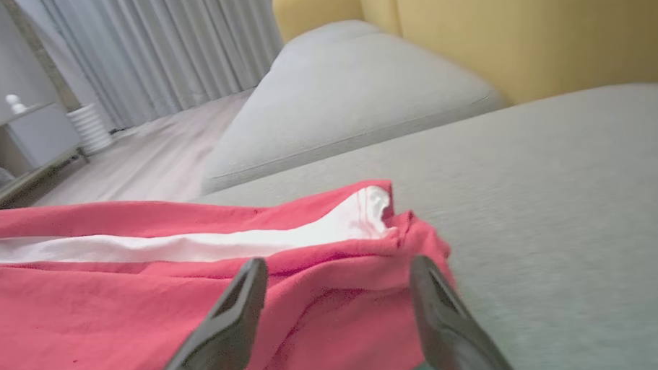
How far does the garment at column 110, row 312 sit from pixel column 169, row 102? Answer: About 389.4cm
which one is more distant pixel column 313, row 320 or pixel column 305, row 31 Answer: Pixel column 305, row 31
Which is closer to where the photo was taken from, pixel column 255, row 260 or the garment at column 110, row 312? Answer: Pixel column 255, row 260
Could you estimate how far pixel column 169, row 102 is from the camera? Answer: About 367.6cm
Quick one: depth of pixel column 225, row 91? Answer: About 364.6cm
